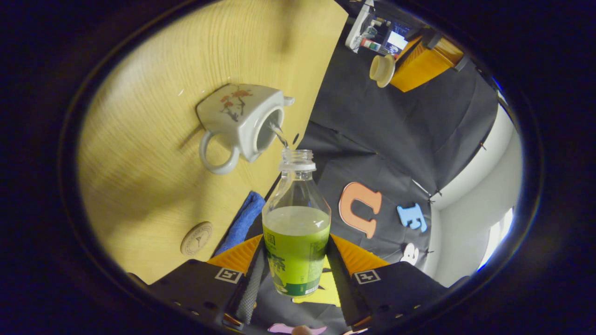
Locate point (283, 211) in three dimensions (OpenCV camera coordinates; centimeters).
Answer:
(-1.3, 3.5, 11.2)

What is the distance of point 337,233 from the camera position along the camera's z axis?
0.634 metres

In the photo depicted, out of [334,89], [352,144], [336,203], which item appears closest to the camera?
[336,203]

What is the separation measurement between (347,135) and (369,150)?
8.45 inches

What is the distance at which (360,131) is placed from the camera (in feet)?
3.014

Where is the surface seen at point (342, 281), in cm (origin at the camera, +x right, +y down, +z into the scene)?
(2.7, 8.1, 6.8)

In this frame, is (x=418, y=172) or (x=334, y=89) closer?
(x=334, y=89)

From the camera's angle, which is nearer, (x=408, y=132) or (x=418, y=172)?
(x=408, y=132)

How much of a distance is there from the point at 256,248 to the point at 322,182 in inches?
26.17

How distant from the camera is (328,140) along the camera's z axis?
3.138ft

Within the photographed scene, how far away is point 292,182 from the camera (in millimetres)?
121

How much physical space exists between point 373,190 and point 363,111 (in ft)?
1.909

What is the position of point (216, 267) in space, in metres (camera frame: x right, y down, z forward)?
(-0.051, 0.068, 0.063)

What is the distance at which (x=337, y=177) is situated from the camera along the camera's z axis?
2.635 feet

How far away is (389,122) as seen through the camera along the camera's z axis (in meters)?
0.852

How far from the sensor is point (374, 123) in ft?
2.778

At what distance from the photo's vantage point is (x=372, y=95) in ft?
2.761

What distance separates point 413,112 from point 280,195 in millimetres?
1318

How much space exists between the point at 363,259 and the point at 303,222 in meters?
0.057

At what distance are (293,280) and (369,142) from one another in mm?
1045

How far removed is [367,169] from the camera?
909 millimetres

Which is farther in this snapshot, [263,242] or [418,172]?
[418,172]

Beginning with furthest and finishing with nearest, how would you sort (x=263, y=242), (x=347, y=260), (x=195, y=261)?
1. (x=263, y=242)
2. (x=347, y=260)
3. (x=195, y=261)
